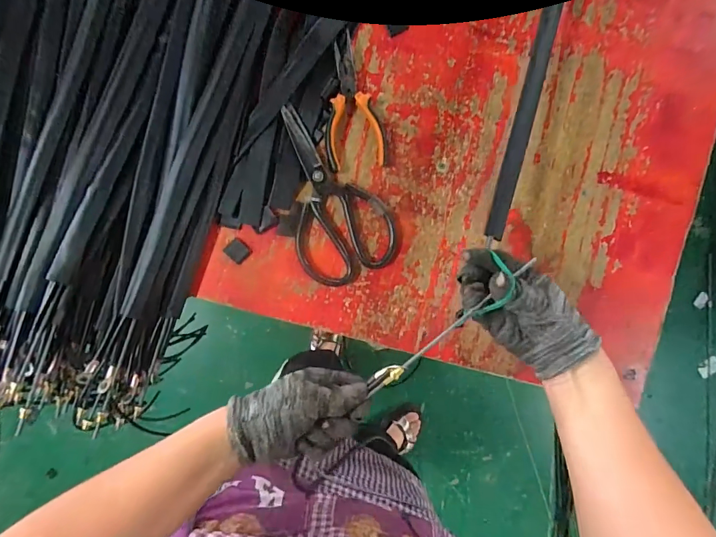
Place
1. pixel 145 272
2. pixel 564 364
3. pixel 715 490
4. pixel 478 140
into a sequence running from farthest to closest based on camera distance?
pixel 715 490
pixel 478 140
pixel 145 272
pixel 564 364

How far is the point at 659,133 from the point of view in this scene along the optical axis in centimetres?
49.9

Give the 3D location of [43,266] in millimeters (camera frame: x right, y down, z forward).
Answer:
(-333, -2, 424)

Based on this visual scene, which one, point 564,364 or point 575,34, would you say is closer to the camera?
point 564,364

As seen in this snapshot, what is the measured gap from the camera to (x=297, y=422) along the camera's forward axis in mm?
312

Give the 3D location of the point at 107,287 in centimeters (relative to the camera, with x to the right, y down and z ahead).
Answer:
(-28.2, 2.1, 45.2)

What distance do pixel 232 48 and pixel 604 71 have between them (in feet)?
1.468

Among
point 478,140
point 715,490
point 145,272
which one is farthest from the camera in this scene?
point 715,490

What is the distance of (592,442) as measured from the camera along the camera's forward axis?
0.313 meters

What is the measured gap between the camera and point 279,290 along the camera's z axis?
484 millimetres

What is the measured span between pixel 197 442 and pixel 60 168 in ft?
1.106

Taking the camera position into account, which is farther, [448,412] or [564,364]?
[448,412]

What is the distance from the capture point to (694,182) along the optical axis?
1.630 ft

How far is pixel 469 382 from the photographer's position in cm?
127.6

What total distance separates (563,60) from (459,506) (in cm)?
123.9

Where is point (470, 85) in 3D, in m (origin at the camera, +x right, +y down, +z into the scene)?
(0.137, -0.224, 0.490)

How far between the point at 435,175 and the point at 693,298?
4.132 feet

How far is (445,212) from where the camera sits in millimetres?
490

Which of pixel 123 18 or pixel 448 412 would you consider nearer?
pixel 123 18

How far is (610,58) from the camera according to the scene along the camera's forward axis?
19.62 inches

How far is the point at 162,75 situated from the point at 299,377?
0.367 m

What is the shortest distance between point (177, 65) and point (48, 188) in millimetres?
192

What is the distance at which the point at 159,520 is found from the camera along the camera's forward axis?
0.284m
